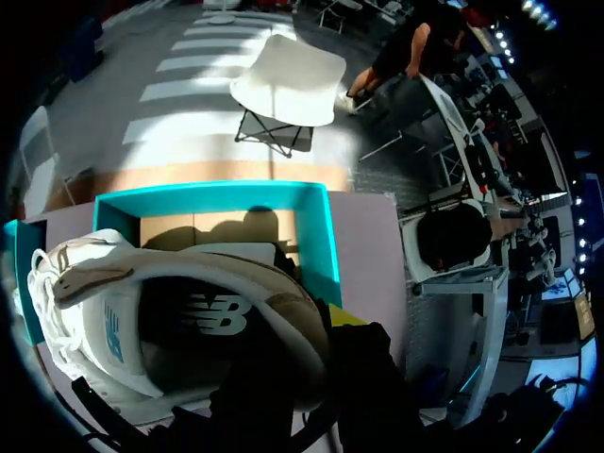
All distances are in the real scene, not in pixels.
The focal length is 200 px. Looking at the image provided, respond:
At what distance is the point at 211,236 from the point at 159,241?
0.114 meters

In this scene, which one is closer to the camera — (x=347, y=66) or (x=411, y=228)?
(x=411, y=228)

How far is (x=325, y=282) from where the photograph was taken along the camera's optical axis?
31.6 centimetres

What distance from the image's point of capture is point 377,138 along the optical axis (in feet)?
5.680

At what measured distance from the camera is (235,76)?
1226mm

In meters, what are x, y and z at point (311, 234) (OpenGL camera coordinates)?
(-0.006, -0.004, -0.347)

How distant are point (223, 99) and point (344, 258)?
1498mm

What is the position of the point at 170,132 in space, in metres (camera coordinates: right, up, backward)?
(-0.995, 0.683, -0.967)

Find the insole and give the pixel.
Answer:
(204, 316)

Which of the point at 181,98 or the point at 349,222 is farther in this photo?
the point at 181,98

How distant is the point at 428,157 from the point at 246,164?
7.148 ft

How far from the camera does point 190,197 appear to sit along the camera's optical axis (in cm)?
25.3

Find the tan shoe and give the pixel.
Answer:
[142,312]

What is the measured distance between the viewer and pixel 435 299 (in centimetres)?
175.1

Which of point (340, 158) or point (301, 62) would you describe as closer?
point (301, 62)

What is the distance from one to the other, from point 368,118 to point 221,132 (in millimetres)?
1417

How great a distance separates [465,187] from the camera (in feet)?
3.768

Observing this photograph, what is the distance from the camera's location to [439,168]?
218.6 cm

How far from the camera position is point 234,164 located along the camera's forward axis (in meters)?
1.137
